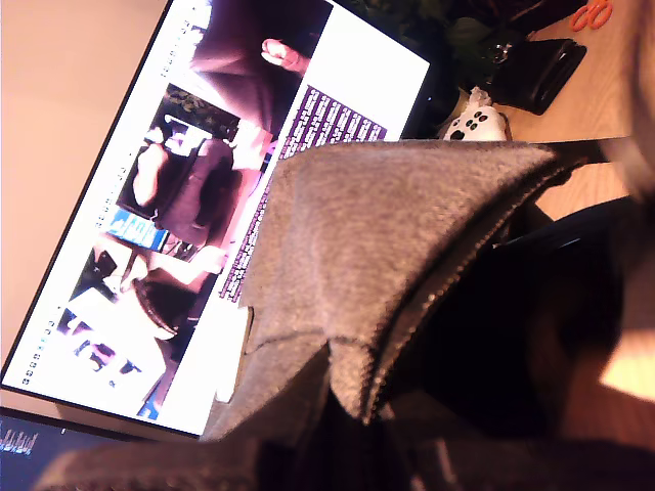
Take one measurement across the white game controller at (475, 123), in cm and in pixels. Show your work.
Physical span ≈ 7.1 cm
Opposite edges: (451, 123), (505, 123)
Apparent span = 505 - 451 = 54 px
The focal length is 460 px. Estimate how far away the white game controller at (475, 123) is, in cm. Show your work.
Distance from the camera = focal length × physical span / apparent span = 460 × 7.1 / 54 = 60.5 cm
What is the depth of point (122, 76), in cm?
49.3
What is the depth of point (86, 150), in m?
0.490
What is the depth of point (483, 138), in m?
0.569
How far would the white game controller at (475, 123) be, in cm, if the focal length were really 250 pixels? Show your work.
Distance from the camera = focal length × physical span / apparent span = 250 × 7.1 / 54 = 32.9 cm
